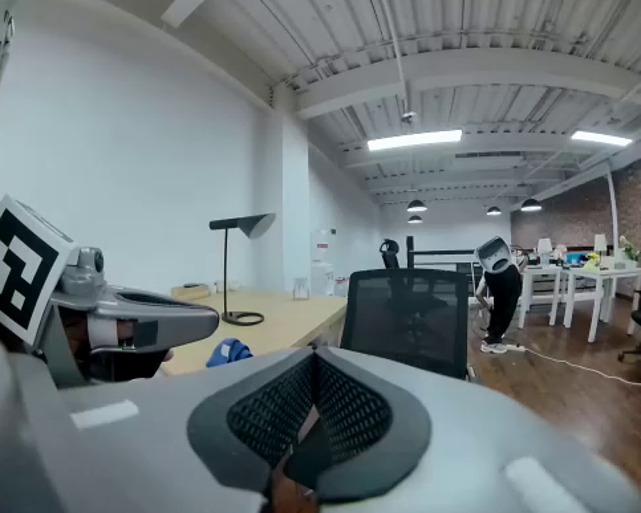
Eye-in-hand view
depth to the blue cloth at (223, 351): 47.5 centimeters
closer to viewer the spot at (258, 222) vs the spot at (262, 408): the spot at (262, 408)
range the blue cloth at (223, 351) to the spot at (230, 109): 194.8 centimeters
est. distance the spot at (397, 328) to the spot at (258, 222): 69.8 centimeters
